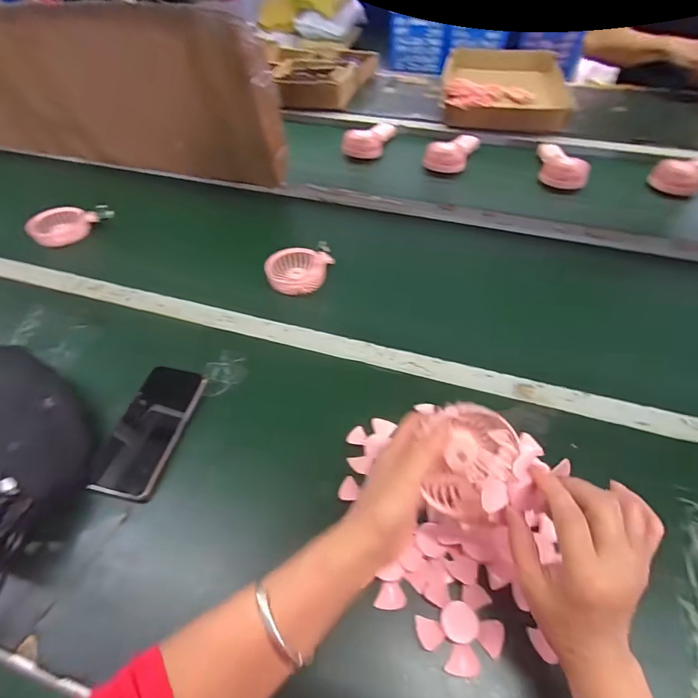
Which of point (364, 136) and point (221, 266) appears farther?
point (221, 266)

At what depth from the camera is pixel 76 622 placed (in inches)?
15.47

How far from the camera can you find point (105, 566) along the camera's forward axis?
16.45 inches

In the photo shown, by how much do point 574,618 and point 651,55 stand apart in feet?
4.467

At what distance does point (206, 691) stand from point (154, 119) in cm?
92.5

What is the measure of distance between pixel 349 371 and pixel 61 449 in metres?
0.369

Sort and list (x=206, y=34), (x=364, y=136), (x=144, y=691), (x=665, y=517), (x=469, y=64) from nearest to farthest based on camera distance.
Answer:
1. (x=144, y=691)
2. (x=665, y=517)
3. (x=206, y=34)
4. (x=364, y=136)
5. (x=469, y=64)

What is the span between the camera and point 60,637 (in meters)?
0.382

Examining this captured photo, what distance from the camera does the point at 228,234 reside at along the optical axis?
103.2 cm

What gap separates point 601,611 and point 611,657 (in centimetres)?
4.0

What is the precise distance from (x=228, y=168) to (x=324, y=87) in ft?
1.329

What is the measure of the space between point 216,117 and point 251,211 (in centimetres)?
26.3

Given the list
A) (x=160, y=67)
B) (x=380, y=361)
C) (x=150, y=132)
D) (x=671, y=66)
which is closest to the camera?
(x=380, y=361)

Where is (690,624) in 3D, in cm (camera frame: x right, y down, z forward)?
(29.8, 24.1, 36.6)

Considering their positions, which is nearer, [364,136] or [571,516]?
[571,516]

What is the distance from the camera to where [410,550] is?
0.399 m

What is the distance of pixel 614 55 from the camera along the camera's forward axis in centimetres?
111.6

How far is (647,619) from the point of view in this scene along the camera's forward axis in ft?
1.221

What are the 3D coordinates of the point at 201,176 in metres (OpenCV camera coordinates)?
(-0.319, -0.374, 0.906)

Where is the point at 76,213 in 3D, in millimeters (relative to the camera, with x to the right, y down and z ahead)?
(-491, -245, 754)

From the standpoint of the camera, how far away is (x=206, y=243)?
104.8 cm

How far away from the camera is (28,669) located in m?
0.360

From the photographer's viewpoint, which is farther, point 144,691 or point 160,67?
point 160,67
